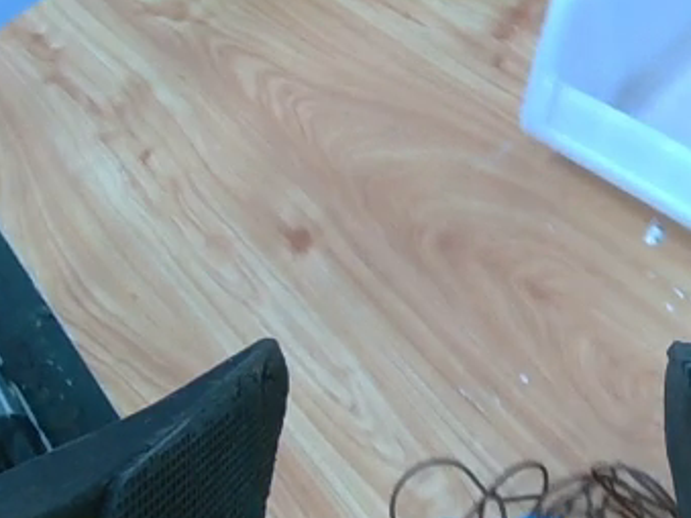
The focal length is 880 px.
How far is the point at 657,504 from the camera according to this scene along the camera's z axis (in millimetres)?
305

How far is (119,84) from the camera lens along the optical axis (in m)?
0.58

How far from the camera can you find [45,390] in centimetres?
46.9

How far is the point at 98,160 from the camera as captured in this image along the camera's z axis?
1.779ft

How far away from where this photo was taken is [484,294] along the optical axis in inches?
15.15

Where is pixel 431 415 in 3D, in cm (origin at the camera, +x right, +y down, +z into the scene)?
(3.7, 6.4, 36.3)

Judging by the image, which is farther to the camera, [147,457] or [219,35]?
[219,35]

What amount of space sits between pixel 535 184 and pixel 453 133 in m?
0.06

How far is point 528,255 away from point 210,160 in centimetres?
20.1

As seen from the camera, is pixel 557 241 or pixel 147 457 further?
pixel 557 241

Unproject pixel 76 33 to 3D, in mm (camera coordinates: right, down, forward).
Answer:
(-176, -152, 630)

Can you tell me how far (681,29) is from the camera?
419mm

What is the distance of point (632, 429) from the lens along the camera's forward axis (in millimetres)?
324

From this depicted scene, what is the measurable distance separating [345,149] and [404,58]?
69 mm

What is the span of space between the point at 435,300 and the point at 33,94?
0.34 meters

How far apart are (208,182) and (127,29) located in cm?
17.3

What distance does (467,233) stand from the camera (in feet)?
1.34

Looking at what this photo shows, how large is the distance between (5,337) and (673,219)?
0.35 m

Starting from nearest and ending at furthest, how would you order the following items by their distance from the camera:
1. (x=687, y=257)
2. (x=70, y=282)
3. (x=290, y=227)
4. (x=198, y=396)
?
(x=198, y=396) < (x=687, y=257) < (x=290, y=227) < (x=70, y=282)

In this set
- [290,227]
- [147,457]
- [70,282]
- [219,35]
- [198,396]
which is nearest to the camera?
[147,457]

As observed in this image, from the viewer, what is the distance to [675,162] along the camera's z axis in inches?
13.05

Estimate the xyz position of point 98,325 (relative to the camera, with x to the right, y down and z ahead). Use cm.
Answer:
(-11.9, 3.3, 46.5)

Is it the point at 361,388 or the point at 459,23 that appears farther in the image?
the point at 459,23
